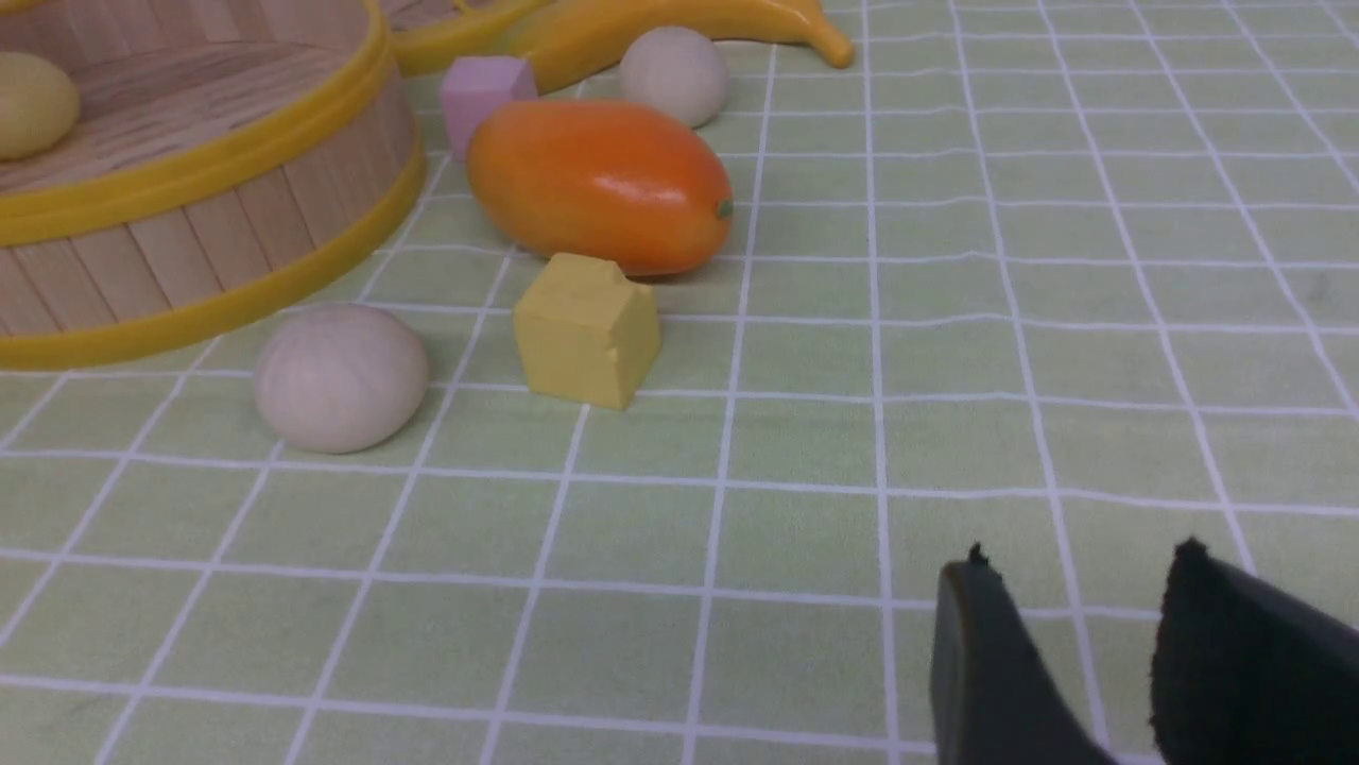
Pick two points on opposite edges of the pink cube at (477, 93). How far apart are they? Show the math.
Actual span ~ 4.4 cm
Edge pixels: (444, 123), (519, 58)
Span in the image = sqrt((519 - 444)**2 + (123 - 58)**2) = 99 px
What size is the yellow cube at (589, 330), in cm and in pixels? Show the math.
Actual span ~ 5.2 cm
Edge pixels: (513, 315), (660, 345)
Span in the image = sqrt((660 - 513)**2 + (345 - 315)**2) = 150 px
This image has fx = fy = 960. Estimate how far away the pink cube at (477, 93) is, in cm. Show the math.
Distance from the camera = focal length * actual span / span in the image = 960 * 4.4 / 99 = 42.7 cm
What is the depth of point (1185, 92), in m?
0.449
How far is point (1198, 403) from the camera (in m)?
0.305
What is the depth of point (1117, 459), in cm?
29.0
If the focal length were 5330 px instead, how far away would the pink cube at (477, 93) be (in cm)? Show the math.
Distance from the camera = focal length * actual span / span in the image = 5330 * 4.4 / 99 = 236.9 cm
